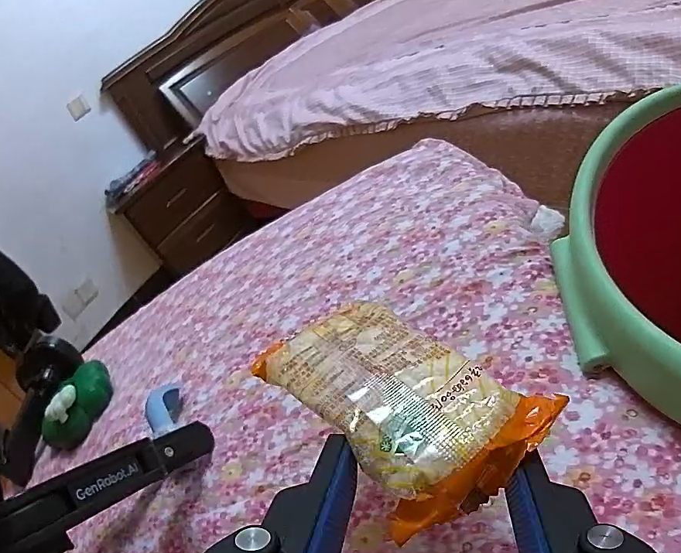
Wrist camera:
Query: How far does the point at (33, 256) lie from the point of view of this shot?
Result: 71.3 in
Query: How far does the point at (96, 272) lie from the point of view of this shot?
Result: 78.4 in
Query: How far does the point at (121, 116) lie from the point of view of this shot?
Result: 75.9 in
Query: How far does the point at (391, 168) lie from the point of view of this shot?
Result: 16.1 in
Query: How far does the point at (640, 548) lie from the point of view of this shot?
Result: 2.4 in
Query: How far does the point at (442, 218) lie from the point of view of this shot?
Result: 11.8 in
